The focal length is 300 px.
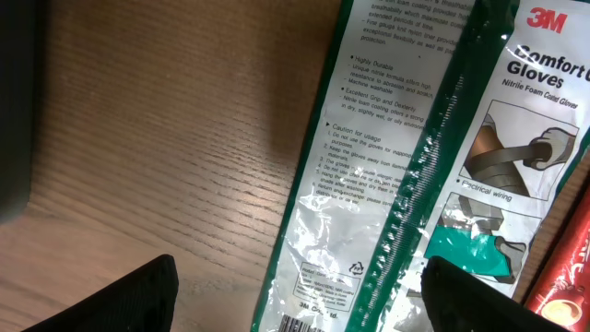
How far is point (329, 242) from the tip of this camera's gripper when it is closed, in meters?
0.071

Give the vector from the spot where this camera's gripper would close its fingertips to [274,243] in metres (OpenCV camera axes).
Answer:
(-0.013, 0.012, 0.082)

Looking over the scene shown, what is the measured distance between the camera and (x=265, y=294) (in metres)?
0.177

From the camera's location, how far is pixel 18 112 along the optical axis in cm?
16.2

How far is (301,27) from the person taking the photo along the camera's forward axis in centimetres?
14.8

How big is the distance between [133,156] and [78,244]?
0.075 metres

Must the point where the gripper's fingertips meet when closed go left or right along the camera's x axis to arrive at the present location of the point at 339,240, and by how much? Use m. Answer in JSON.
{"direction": "right", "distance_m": 0.024}

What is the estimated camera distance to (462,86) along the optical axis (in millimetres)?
136

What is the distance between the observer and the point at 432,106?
0.140 meters

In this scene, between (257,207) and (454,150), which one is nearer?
(454,150)

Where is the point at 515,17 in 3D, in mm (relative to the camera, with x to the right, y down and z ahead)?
(93, -64, 127)

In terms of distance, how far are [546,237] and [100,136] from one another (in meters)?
0.252

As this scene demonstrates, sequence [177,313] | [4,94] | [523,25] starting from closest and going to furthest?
1. [523,25]
2. [4,94]
3. [177,313]

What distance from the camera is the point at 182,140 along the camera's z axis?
0.168m

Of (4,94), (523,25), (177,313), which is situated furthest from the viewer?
(177,313)

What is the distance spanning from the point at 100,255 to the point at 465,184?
0.723 ft

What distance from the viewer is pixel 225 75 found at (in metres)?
0.157

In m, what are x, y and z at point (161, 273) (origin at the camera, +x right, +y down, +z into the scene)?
(-0.041, 0.033, 0.091)

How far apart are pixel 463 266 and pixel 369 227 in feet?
0.173

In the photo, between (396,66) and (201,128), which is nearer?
(396,66)

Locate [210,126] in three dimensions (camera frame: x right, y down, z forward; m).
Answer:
(-0.048, -0.022, 0.164)

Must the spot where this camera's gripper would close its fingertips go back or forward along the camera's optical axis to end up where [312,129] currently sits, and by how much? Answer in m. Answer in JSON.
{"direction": "forward", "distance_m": 0.056}

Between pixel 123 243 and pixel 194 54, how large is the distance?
4.92 inches

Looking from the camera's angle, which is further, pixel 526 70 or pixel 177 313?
pixel 177 313

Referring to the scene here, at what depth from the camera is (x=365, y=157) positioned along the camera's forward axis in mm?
150

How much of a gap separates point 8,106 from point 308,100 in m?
0.155

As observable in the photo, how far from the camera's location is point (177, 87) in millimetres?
161
